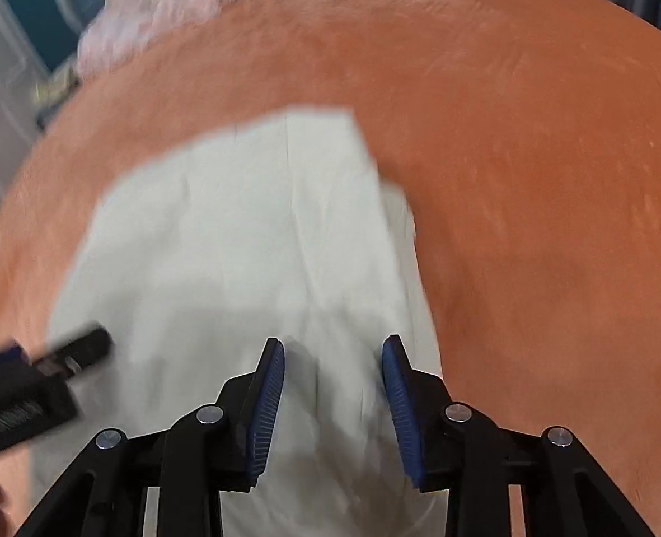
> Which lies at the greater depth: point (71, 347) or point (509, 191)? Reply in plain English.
Ranking point (71, 347) and point (509, 191) by depth, the farther comes out as point (509, 191).
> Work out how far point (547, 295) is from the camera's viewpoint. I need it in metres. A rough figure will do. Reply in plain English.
The distance from the camera to point (547, 295) comes out to 0.19 m.
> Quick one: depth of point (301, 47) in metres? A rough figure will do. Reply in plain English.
Point (301, 47) lies at roughly 0.49 m from the camera.
